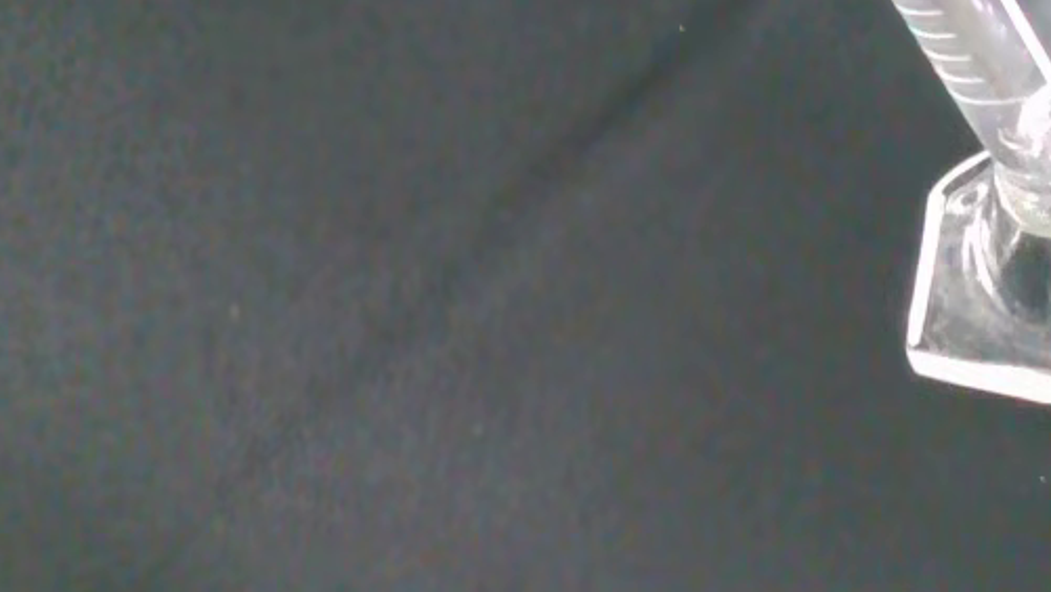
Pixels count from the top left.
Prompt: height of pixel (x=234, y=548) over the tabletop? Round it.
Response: Pixel (x=234, y=548) is 0 centimetres above the tabletop.

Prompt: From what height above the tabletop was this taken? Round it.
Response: The lens's height over the tabletop is 29 centimetres.

